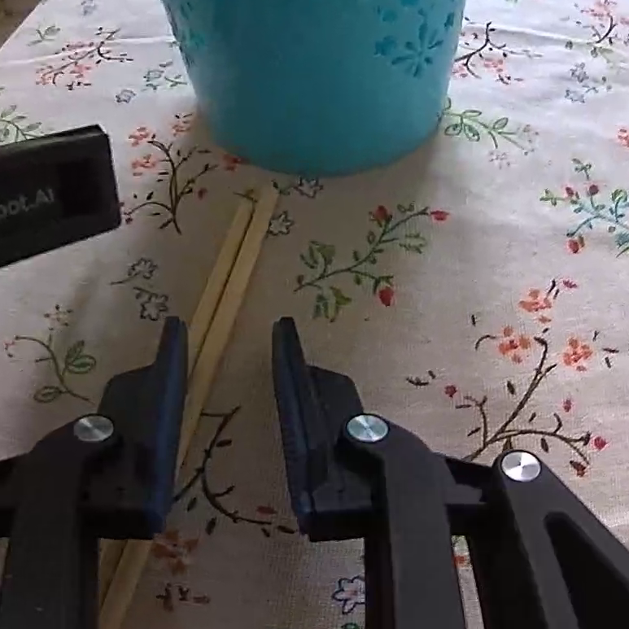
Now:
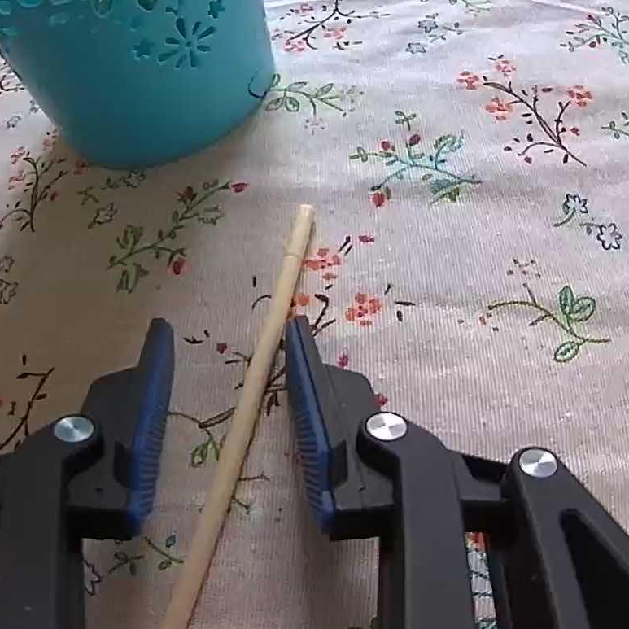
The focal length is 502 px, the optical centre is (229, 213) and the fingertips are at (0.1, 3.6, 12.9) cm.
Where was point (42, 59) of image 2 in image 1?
[245, 30]
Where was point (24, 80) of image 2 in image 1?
[191, 50]
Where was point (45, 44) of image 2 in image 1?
[267, 13]
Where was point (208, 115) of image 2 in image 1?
[401, 131]
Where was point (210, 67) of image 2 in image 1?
[423, 81]
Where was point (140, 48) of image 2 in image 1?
[380, 45]
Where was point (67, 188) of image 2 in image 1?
[219, 186]
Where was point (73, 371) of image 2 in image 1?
[259, 412]
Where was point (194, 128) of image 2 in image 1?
[382, 143]
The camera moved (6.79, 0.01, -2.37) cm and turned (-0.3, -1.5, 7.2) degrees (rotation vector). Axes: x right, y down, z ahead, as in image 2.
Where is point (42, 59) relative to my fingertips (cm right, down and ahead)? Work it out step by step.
Match in image 1: (245, 30)
Lens distortion: too large to triangulate
Depth ~ 15.3 cm
Right of the camera ~ -6.2 cm
Down from the camera ~ -5.1 cm
From the fingertips = (right, down, depth) - fingertips = (-6.2, -5.1, 15.3) - (0.1, 3.6, 12.9) = (-6.3, -8.7, 2.4) cm
Between the fingers? no
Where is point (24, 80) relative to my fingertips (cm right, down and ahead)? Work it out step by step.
Match in image 1: (191, 50)
Lens distortion: too large to triangulate
Depth ~ 17.3 cm
Right of the camera ~ -7.7 cm
Down from the camera ~ -5.0 cm
From the fingertips = (right, down, depth) - fingertips = (-7.7, -5.0, 17.3) - (0.1, 3.6, 12.9) = (-7.8, -8.6, 4.4) cm
Between the fingers? no
